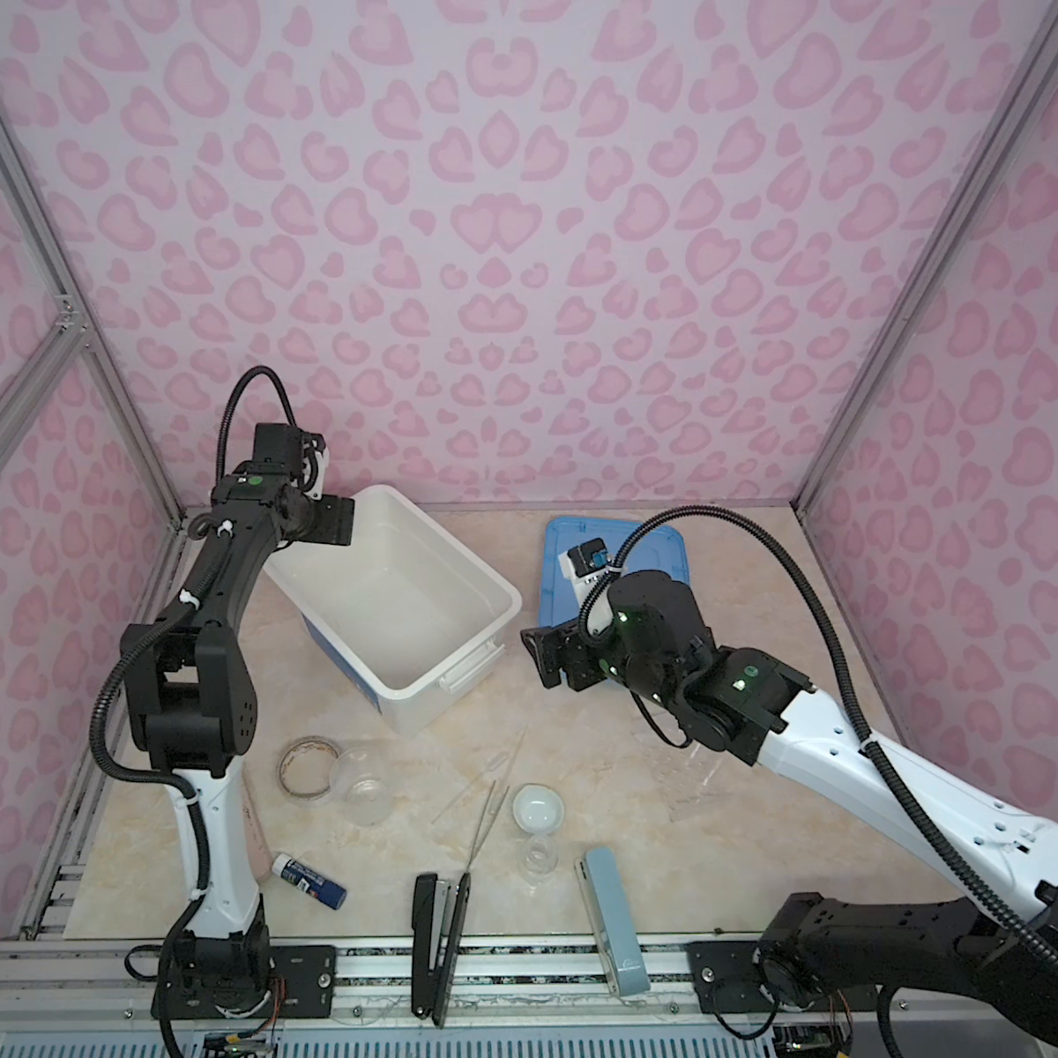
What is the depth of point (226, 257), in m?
0.911
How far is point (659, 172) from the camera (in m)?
0.849
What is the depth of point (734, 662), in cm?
55.1
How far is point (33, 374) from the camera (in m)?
0.847
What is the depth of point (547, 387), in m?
1.077
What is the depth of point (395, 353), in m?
1.033
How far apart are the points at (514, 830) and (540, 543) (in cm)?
50.5
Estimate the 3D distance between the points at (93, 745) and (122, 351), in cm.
75.1
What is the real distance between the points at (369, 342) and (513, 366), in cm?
22.8
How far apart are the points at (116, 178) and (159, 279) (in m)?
0.129
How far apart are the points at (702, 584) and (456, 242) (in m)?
0.660
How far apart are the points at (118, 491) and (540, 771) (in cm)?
81.1
